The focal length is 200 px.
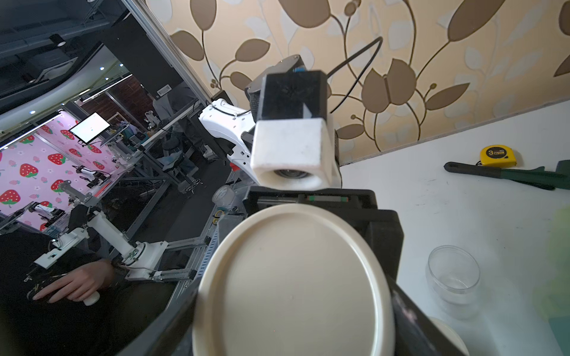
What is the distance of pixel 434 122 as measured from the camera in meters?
0.657

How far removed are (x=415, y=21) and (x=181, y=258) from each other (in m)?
1.183

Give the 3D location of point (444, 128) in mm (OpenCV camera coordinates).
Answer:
(515, -142, 665)

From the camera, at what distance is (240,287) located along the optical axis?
9.4cm

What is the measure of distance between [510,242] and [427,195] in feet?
0.548

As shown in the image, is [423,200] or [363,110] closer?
[423,200]

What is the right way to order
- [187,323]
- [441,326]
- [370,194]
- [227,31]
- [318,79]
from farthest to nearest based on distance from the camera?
1. [227,31]
2. [441,326]
3. [370,194]
4. [318,79]
5. [187,323]

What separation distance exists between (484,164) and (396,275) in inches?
20.91

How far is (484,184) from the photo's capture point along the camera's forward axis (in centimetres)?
46.4

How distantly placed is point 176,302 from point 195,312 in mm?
12

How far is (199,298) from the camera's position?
3.32 inches

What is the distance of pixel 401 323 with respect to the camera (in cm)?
7.2

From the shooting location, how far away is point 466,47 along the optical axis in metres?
0.514

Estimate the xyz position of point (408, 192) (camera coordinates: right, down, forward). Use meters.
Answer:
(0.324, 0.046, 0.544)

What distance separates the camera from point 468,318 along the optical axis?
34.2cm

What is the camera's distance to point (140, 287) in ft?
3.022

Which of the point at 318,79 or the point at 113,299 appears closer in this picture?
the point at 318,79

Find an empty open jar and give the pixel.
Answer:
(453, 277)
